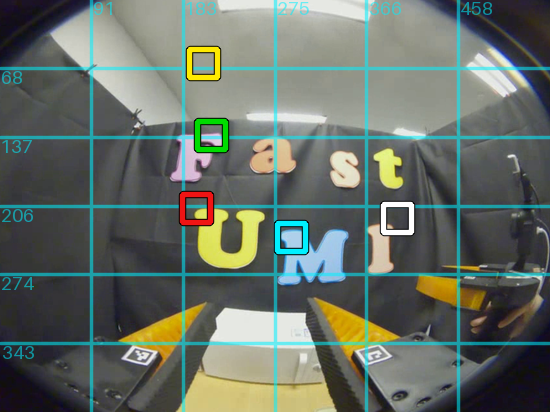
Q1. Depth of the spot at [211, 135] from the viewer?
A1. 1171 millimeters

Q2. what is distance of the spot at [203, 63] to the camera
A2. 1853 millimeters

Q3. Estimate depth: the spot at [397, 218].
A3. 1097 millimeters

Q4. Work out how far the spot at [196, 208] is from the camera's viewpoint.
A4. 1034 millimeters

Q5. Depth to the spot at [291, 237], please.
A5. 1046 millimeters

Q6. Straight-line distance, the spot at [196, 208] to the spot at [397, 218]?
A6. 1160 millimeters

